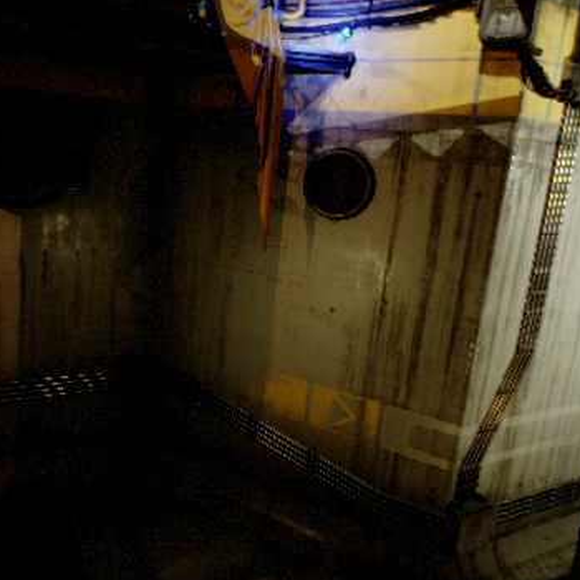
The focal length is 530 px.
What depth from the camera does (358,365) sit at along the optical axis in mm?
6655

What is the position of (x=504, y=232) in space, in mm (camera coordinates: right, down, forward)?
(2149, -624, 5910)

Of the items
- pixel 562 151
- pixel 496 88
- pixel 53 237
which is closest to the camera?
pixel 496 88

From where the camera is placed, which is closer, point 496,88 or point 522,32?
point 522,32

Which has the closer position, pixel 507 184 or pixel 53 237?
pixel 507 184

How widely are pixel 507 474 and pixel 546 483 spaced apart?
84 centimetres

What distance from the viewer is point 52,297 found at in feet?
22.2

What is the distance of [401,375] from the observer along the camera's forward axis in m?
6.49

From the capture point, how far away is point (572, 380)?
733 cm

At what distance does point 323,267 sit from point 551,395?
3143mm

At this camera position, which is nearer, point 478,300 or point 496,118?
point 496,118

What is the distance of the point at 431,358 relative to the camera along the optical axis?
20.8ft

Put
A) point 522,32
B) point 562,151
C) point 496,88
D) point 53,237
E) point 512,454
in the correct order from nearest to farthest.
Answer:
point 522,32 → point 496,88 → point 562,151 → point 53,237 → point 512,454

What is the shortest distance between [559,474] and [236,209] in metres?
5.39

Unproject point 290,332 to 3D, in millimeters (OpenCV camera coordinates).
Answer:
(-42, 511, 6890)

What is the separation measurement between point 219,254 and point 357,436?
2838 mm

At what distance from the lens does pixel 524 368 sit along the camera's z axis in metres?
6.66

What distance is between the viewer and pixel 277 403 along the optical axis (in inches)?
282

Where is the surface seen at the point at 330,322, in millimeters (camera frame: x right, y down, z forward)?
(437, 366, 6676)

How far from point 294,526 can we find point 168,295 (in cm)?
346

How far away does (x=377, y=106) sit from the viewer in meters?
5.99

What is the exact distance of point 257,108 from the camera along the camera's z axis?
5469 mm

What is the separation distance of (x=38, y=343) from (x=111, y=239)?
1.73 meters
